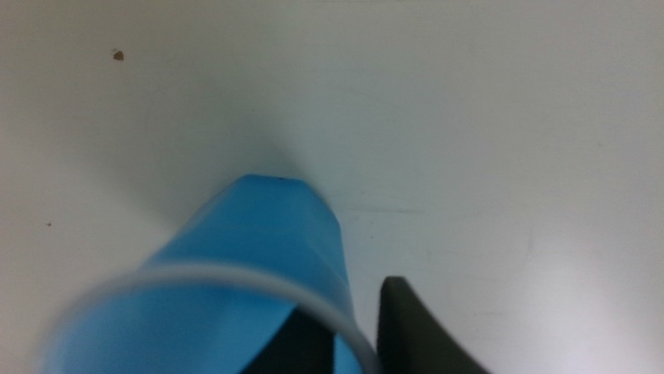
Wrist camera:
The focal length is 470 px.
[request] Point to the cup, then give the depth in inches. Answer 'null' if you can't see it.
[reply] (239, 259), 5 inches
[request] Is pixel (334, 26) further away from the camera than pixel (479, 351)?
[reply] no
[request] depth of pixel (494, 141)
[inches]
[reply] 6 inches
